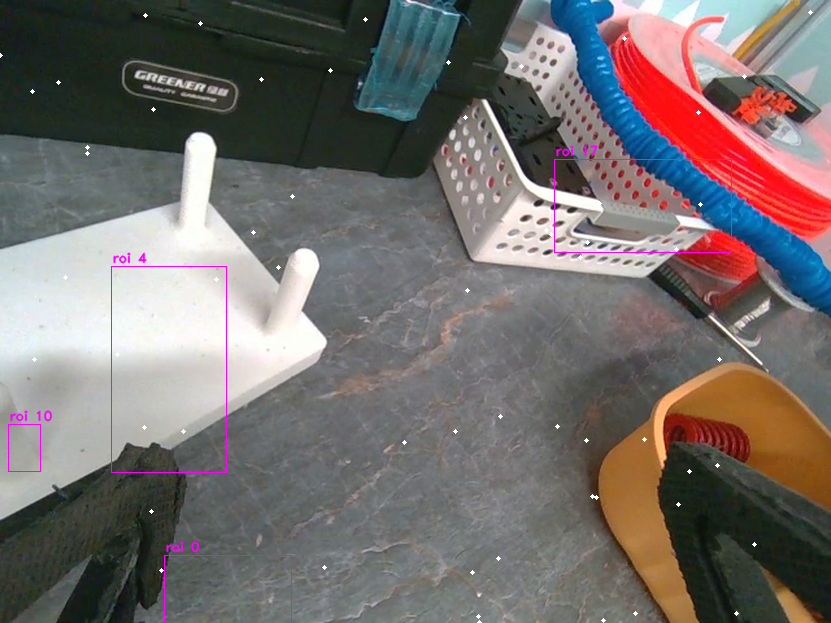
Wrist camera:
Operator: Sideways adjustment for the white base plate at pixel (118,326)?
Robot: From here, 14.3 cm to the left.
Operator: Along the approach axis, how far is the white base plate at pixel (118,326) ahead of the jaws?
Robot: Around 13.4 cm to go.
